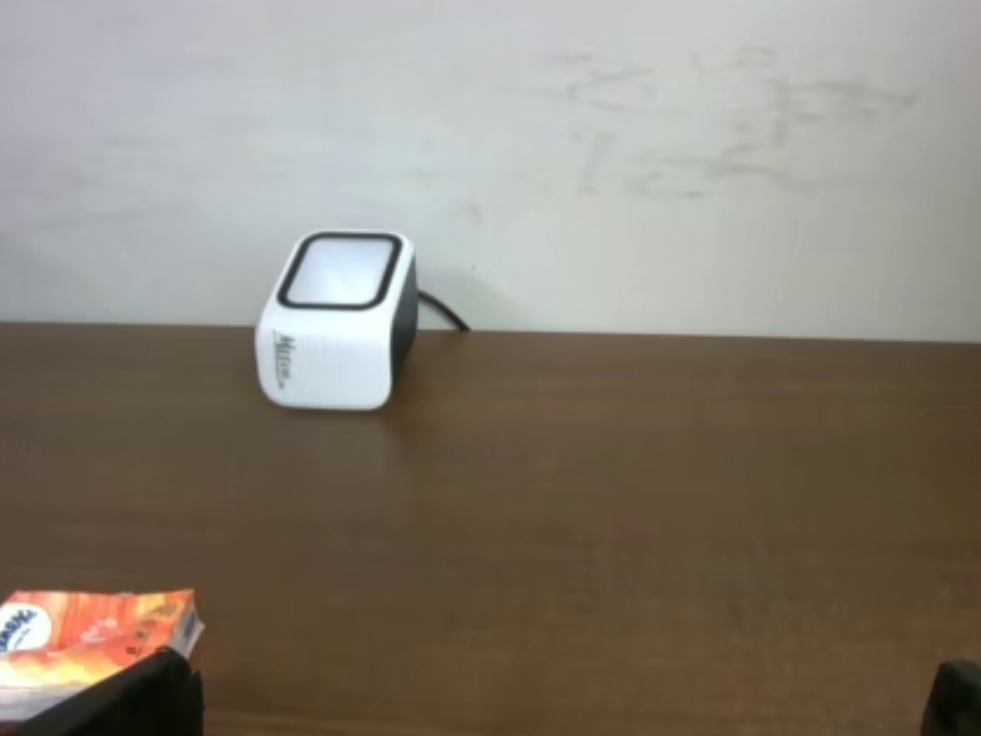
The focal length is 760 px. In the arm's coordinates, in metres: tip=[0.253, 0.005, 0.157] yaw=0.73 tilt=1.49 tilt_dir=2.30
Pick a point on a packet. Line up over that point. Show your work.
Packet: pixel (59, 639)
Spot straight below the gripper: below the image
Offset right in the image ≈ -0.193 m
Offset up in the image ≈ 0.146 m
Image right, in the arm's axes = (cos(yaw), sin(yaw)) = (cos(0.73), sin(0.73)) = (0.745, 0.667)
Image up, in the arm's axes = (-sin(yaw), cos(yaw)) = (-0.667, 0.745)
Move = offset right × image right + offset up × image up = -0.193 × (0.745, 0.667) + 0.146 × (-0.667, 0.745) = (-0.241, -0.020) m
Target = tip + move = (0.253, 0.005) + (-0.241, -0.020) = (0.012, -0.015) m
Length of the move = √((-0.241)² + (-0.020)²) = 0.242 m
Lined up before the move (within 0.02 m)? 0.242 ≥ 0.02, so no
